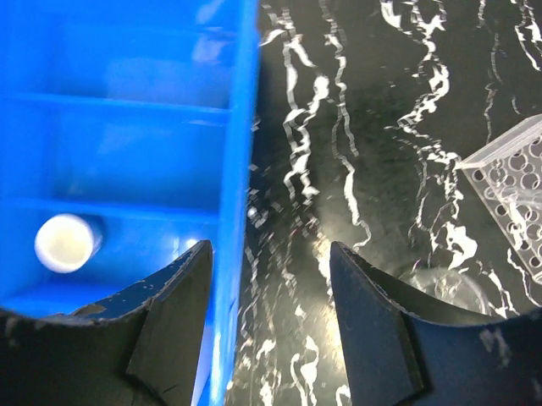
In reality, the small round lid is 5.2 cm wide.
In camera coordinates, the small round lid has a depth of 27.8 cm.
